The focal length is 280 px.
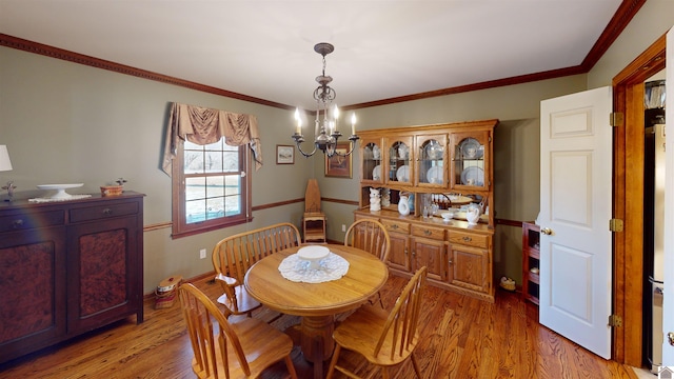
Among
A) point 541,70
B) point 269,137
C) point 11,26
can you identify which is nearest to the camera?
point 11,26

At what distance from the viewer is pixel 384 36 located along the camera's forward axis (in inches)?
84.4

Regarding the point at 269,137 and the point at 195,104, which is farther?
the point at 269,137

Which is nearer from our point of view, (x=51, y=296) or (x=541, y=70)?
(x=51, y=296)

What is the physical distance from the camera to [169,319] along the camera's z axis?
2.65 metres

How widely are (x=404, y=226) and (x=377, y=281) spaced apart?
170 centimetres

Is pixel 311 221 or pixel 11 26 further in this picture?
pixel 311 221

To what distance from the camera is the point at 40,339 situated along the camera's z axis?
81.1 inches

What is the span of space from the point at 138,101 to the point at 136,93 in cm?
8

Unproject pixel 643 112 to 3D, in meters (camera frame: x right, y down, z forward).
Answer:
(2.18, -0.55, 1.96)

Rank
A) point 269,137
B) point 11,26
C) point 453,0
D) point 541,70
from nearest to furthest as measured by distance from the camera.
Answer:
point 453,0, point 11,26, point 541,70, point 269,137

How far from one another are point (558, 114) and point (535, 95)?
84 cm

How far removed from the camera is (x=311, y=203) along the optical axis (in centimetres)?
482

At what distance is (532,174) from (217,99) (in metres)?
3.88

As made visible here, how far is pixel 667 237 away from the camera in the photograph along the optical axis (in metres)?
1.20

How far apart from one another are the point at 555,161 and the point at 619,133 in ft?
1.43

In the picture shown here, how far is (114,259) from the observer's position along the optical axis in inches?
94.7

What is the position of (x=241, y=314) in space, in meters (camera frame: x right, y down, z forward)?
(-0.69, 0.91, 2.01)

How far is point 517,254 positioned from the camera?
126 inches

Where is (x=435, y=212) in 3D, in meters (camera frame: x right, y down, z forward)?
(1.28, 0.30, 3.60)

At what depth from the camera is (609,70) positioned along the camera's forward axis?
7.22ft

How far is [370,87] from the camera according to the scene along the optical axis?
3.51 meters

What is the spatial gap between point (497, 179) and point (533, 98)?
95 cm
